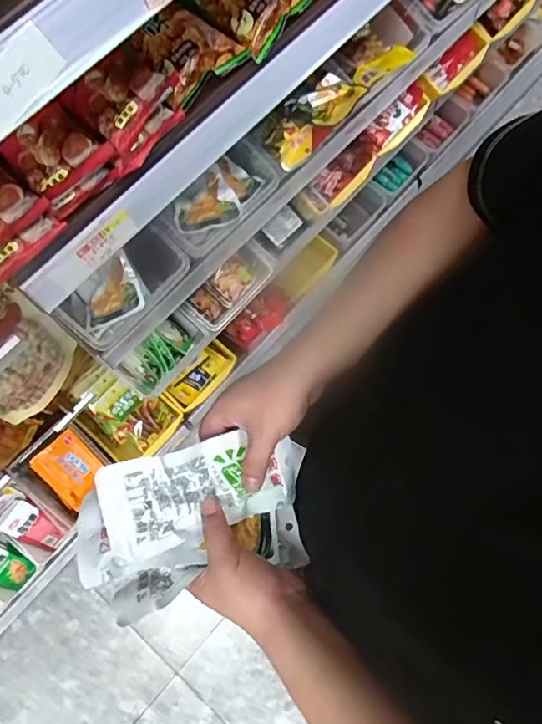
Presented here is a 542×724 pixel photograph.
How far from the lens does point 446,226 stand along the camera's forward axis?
379 millimetres

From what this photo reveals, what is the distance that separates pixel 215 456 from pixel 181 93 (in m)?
0.348

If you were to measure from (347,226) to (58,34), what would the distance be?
1.085 meters

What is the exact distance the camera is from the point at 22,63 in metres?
0.319

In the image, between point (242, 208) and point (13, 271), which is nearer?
point (13, 271)

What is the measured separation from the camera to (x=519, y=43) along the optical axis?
1.406 metres

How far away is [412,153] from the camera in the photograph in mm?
1340

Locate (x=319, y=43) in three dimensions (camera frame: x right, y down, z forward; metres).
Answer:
(0.058, -0.381, 0.615)

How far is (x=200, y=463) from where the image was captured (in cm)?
47.2

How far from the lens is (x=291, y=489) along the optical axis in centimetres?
49.8

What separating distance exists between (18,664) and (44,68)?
1413mm

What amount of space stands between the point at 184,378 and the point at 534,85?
1457 mm

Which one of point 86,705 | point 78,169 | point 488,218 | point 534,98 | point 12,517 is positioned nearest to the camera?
point 488,218

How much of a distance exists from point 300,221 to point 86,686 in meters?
1.209

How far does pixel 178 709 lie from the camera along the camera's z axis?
1.252 metres

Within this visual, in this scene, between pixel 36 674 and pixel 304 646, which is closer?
pixel 304 646

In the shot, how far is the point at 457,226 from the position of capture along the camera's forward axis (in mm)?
374

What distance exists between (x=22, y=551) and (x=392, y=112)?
1.184 metres

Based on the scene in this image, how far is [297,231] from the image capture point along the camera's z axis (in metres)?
1.029

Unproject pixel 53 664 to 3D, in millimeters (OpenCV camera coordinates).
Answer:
(-531, 740, 1288)

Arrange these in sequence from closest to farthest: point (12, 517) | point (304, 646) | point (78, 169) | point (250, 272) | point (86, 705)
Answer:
point (304, 646), point (78, 169), point (250, 272), point (12, 517), point (86, 705)

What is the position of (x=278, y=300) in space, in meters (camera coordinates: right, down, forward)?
(0.018, -0.141, 1.184)

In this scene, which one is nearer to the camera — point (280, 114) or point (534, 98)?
point (280, 114)
